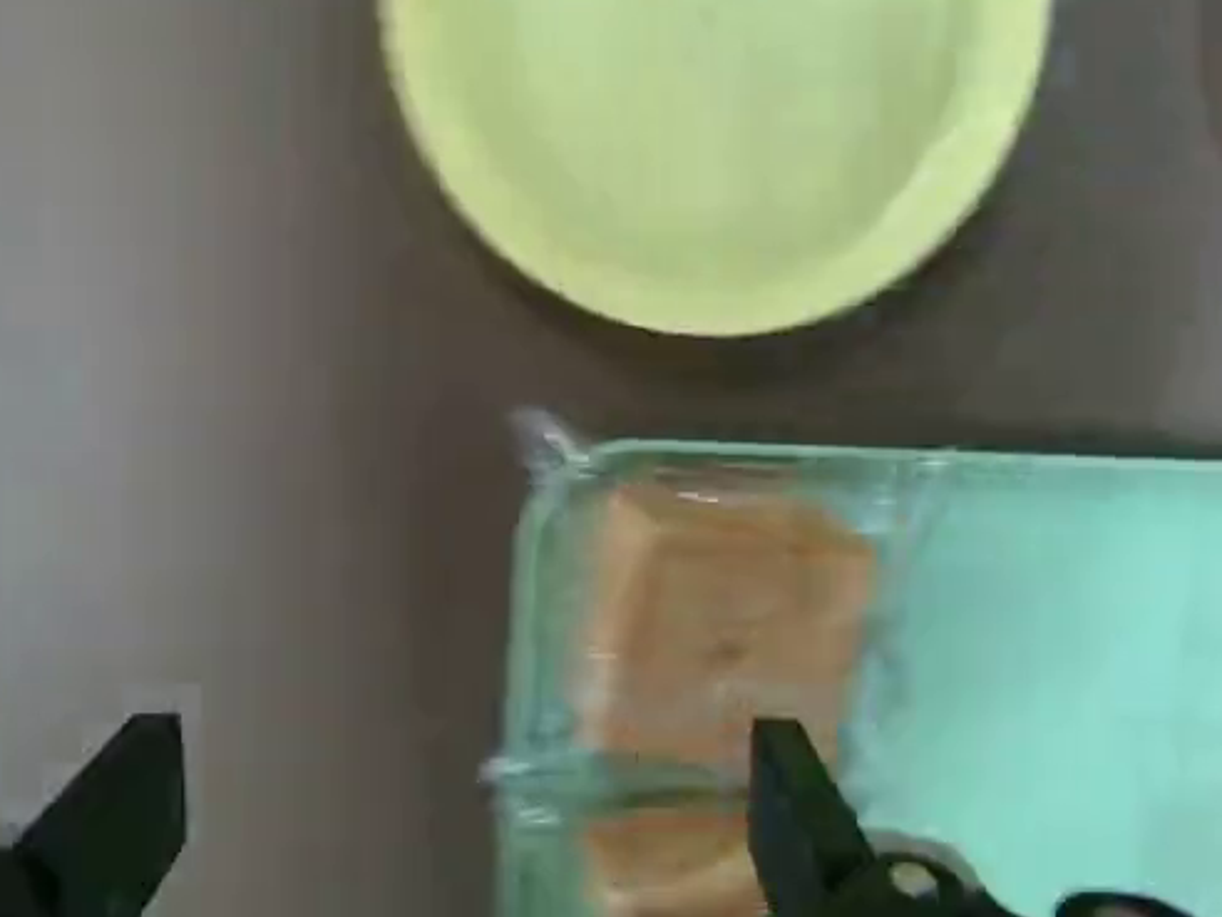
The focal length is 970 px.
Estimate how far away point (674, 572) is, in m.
0.29
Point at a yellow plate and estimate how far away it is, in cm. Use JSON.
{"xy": [714, 55], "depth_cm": 27.8}
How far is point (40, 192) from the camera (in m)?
0.27
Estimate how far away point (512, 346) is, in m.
0.29
